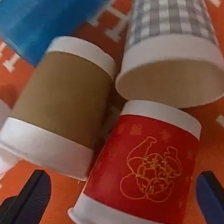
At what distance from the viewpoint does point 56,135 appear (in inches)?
5.52

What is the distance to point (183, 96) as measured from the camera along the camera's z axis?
0.563 ft

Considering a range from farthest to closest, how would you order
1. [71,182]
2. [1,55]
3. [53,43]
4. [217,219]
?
1. [1,55]
2. [71,182]
3. [53,43]
4. [217,219]

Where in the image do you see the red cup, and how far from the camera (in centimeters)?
(144, 182), 12.4 centimeters

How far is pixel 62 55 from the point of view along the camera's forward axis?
16.0 centimetres

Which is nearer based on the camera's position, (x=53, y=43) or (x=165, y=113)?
(x=165, y=113)

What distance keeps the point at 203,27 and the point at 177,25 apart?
0.064 ft

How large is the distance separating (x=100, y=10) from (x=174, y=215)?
0.635ft

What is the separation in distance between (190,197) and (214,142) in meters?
0.047

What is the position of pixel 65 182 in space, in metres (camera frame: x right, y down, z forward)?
(-0.041, 0.060, 0.200)

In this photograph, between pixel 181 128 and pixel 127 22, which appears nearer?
pixel 181 128

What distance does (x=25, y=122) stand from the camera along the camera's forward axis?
144 millimetres

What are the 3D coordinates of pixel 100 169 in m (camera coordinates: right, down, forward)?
(-0.007, 0.033, 0.137)

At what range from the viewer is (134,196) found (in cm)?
12.1

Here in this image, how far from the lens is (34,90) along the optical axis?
15.4 centimetres

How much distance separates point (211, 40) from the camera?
13.7cm

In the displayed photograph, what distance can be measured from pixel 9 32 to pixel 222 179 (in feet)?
0.654

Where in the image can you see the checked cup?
(169, 32)
